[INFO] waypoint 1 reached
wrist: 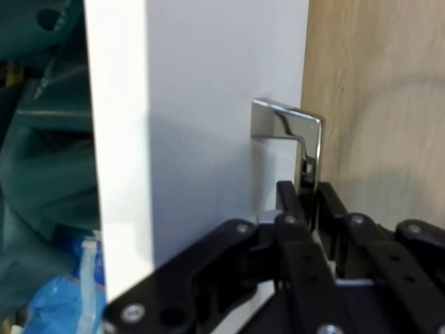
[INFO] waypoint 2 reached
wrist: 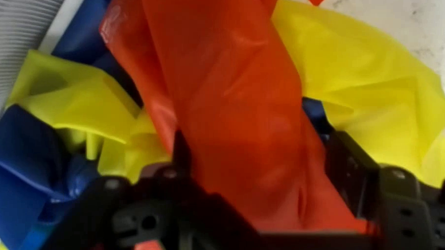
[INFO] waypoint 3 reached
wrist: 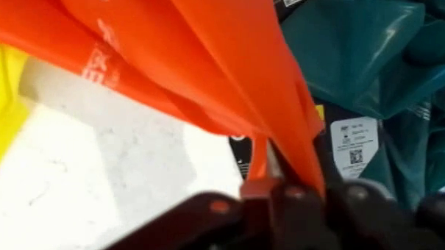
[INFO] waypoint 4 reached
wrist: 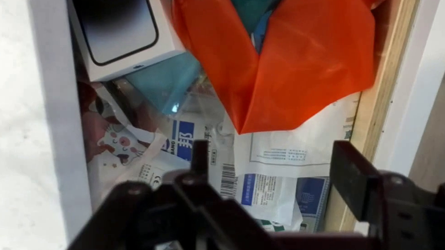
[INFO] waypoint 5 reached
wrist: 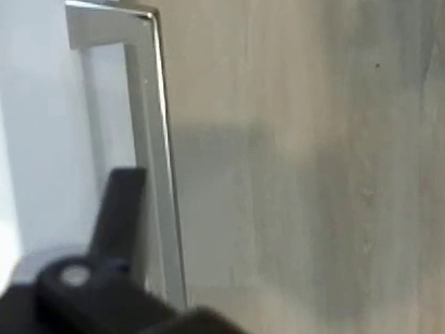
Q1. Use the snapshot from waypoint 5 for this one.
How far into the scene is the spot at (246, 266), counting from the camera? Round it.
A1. 1.16m

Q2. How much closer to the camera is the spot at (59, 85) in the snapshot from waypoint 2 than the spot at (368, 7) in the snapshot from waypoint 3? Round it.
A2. 0.22m

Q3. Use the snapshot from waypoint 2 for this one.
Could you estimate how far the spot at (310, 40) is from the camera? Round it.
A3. 0.16m

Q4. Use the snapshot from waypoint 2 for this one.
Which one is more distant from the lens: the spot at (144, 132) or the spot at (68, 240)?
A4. the spot at (144, 132)

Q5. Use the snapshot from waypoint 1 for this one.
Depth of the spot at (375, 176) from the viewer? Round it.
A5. 0.86m

